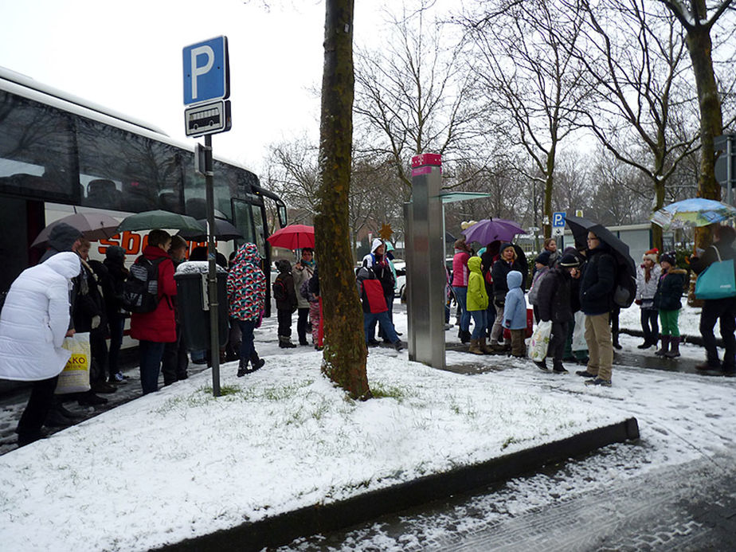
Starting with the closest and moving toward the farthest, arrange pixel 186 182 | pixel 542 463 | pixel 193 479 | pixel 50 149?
pixel 193 479 < pixel 542 463 < pixel 50 149 < pixel 186 182

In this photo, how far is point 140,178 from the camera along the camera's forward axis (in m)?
9.19

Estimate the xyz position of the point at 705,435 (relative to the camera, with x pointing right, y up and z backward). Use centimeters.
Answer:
(282, -133, -471)

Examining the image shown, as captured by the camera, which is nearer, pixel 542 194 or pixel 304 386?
pixel 304 386

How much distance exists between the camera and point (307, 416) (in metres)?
4.36

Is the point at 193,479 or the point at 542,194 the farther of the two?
the point at 542,194

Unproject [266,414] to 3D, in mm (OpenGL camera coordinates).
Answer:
(-808, -1103, -4473)

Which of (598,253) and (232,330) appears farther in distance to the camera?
(232,330)

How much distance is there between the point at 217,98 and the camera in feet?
16.3

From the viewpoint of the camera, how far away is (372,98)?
80.9 ft

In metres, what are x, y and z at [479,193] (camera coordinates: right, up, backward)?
(1.44, 1.05, -7.21)

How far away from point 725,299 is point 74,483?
7.40 metres

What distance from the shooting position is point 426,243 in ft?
24.1

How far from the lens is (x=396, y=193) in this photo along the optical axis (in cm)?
3984

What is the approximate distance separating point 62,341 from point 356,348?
241 cm

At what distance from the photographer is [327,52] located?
195 inches

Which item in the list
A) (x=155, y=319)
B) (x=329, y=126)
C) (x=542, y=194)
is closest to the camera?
(x=329, y=126)

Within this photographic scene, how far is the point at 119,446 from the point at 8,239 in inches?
164

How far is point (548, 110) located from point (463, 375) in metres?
15.0

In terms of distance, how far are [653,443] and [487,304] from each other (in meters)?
4.41

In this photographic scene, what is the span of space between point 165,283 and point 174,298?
44 cm

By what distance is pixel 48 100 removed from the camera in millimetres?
7445

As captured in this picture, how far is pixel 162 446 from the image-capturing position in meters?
3.97
